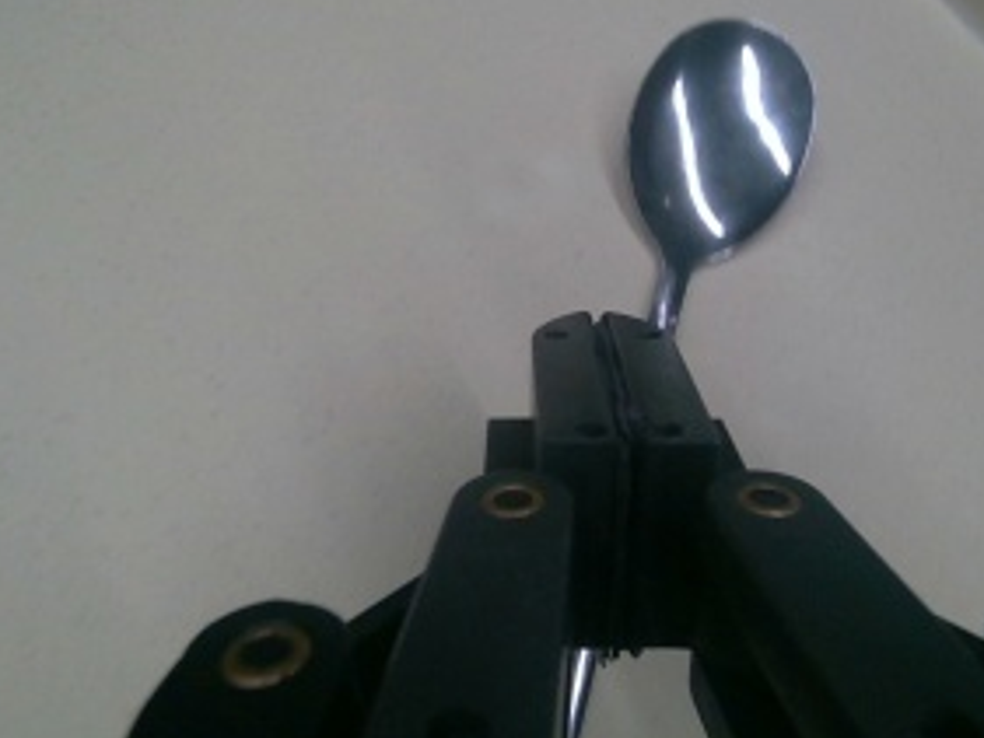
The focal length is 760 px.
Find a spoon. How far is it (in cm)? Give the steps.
Pixel: (726, 103)
Opposite edges: (627, 150), (783, 202)
Size in pixels = sqrt((783 - 627)^2 + (202 - 150)^2) = 164 px
True size: about 3.3 cm
Distance = focal length * true size / size in pixels = 760 * 3.3 / 164 = 15.3 cm
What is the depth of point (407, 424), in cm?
12.8
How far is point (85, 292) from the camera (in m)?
0.132
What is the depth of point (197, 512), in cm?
11.8
